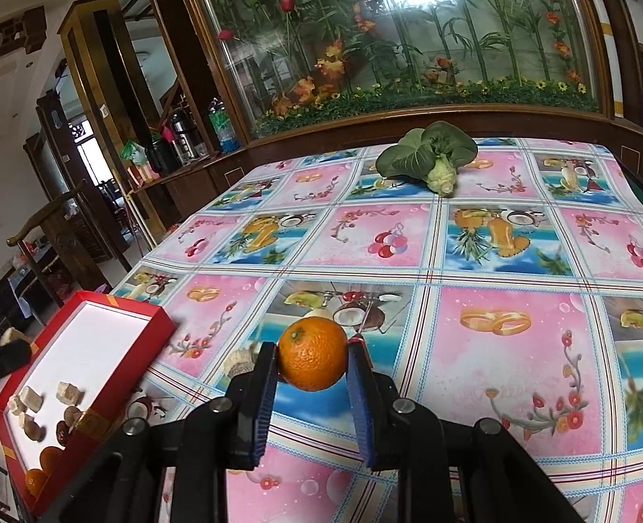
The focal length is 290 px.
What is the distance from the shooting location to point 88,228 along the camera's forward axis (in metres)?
2.846

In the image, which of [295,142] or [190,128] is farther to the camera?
[190,128]

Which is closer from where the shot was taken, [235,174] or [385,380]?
[385,380]

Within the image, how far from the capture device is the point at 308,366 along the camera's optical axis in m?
0.106

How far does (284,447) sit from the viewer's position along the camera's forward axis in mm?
145

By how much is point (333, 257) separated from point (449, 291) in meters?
0.123

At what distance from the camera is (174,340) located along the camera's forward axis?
25.6 cm

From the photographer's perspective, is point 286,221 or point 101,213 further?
point 101,213

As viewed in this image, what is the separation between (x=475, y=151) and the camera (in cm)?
32.9

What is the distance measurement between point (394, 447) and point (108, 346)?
33.3 centimetres

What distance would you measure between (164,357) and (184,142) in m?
1.793

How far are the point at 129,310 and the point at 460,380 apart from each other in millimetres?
345

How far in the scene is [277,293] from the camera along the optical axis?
0.878ft

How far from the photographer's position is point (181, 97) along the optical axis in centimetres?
167.2

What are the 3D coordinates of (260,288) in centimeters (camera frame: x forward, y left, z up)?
(28.2, 6.0, -2.6)

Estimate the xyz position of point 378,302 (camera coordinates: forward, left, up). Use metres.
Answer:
(0.223, -0.045, -0.032)

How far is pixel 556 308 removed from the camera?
0.160 meters

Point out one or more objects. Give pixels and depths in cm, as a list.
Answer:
- orange (312, 354): 10.7 cm
- table (502, 260): 21.9 cm
